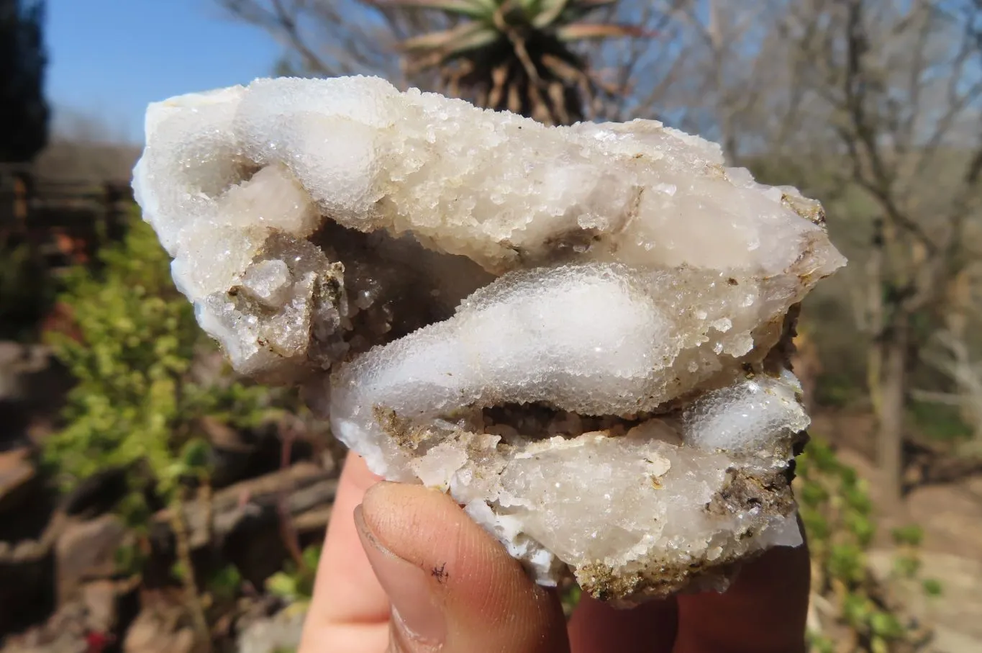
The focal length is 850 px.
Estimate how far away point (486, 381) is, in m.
0.68
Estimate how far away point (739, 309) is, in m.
0.65
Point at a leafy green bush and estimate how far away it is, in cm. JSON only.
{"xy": [137, 375], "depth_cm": 213.7}
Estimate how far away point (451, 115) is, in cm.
67.8
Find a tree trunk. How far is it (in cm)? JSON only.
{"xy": [893, 406], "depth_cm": 386.4}
